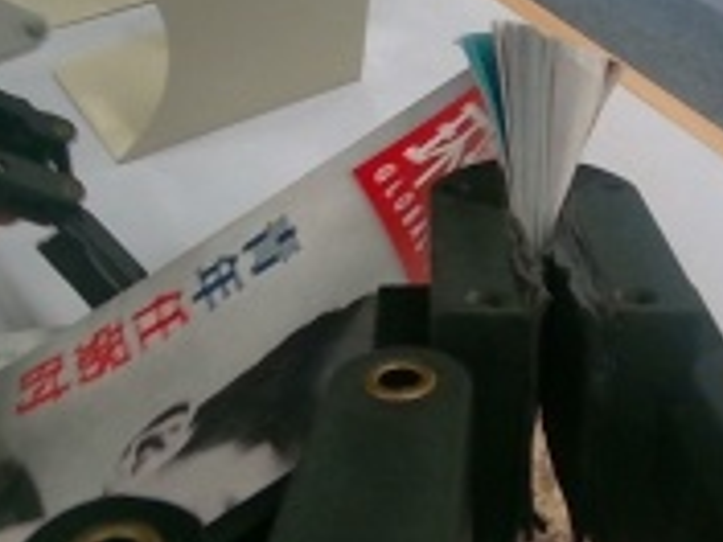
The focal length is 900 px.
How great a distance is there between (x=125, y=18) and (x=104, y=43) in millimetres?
25

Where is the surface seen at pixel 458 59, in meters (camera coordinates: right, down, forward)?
(0.055, -0.120, 0.497)

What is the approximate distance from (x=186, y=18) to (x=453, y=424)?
0.349 meters

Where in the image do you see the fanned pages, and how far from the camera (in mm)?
(544, 104), 99 mm

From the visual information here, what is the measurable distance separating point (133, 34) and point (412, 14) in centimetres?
16.0

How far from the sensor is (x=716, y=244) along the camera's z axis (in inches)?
16.33

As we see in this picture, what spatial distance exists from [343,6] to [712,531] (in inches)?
15.49

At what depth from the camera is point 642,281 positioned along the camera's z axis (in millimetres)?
79

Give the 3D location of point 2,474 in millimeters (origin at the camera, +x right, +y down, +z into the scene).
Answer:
(-91, 51, 244)

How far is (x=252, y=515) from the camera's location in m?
0.066

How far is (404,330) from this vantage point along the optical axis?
87 millimetres

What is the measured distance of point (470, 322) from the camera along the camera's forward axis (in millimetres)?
78

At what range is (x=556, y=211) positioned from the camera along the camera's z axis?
3.86 inches

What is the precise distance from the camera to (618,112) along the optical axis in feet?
1.561

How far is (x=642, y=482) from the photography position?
79 millimetres
